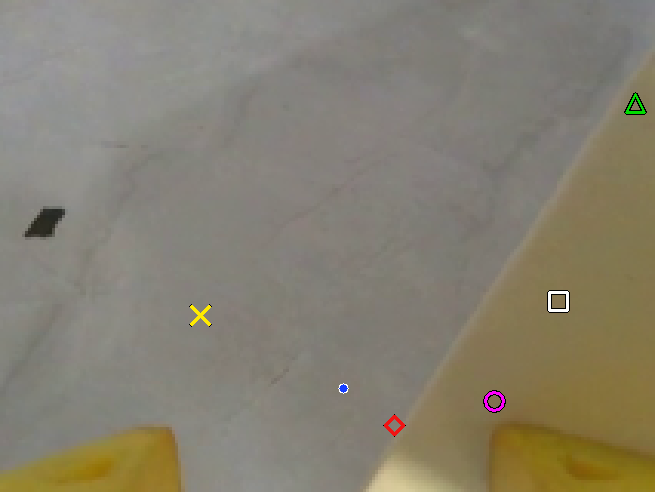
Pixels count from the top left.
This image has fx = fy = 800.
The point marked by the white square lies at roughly 8 centimeters from the camera.
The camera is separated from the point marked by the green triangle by 7 centimeters.
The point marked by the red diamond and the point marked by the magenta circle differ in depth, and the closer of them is the point marked by the magenta circle.
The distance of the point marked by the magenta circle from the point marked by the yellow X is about 20 centimeters.
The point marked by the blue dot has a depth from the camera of 27 centimeters.
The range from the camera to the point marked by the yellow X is 27 centimeters.
